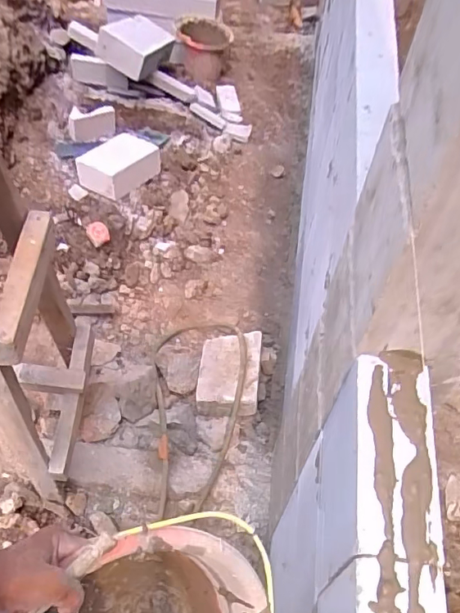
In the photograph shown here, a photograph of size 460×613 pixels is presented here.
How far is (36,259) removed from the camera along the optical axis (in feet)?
3.213

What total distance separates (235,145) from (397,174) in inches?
68.87

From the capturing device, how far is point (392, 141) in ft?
2.383

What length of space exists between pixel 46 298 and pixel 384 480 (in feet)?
3.170

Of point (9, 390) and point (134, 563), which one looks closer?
point (134, 563)

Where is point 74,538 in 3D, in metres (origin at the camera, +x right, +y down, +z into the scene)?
(-0.139, 0.205, 0.382)

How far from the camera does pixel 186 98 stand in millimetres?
2342

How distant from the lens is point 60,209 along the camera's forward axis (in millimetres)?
1896

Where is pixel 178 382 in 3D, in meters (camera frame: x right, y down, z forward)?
(-0.164, 0.256, 1.499)

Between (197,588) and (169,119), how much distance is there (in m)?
2.079

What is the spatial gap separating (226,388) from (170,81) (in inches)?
56.33

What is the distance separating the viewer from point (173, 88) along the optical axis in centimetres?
233.6

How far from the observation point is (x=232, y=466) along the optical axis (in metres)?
1.407

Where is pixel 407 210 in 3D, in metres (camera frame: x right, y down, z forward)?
(0.198, -0.089, 0.613)

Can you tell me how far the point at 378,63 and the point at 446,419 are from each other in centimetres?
98.4

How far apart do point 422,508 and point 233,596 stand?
247mm

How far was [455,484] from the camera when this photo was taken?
1344mm

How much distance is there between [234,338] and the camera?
5.322 feet

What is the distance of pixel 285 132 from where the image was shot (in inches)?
97.15
